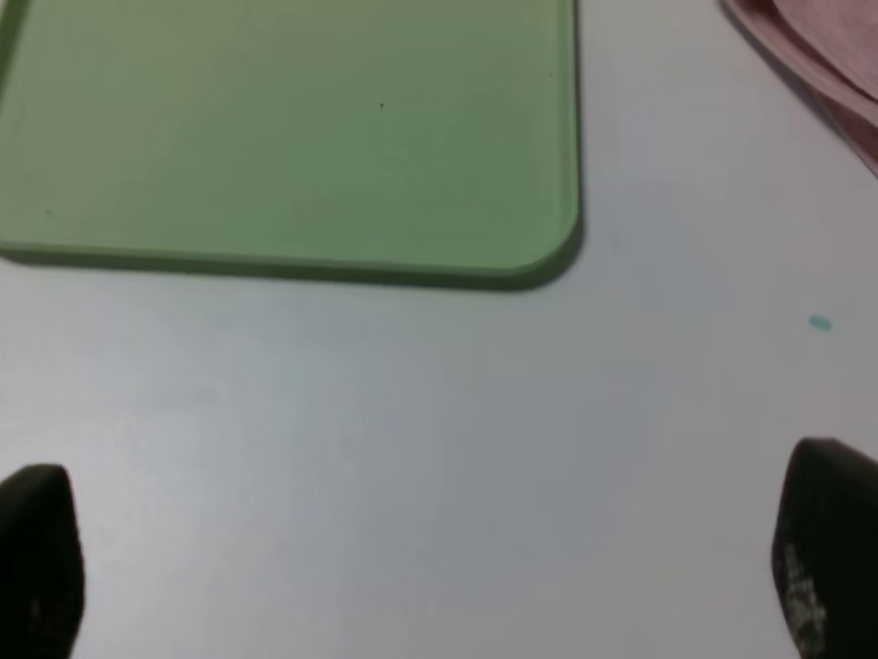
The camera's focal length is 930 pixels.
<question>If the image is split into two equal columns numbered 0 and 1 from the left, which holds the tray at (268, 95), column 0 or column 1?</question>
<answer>Column 0.</answer>
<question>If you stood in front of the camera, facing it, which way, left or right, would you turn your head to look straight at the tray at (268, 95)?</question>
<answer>Right.</answer>
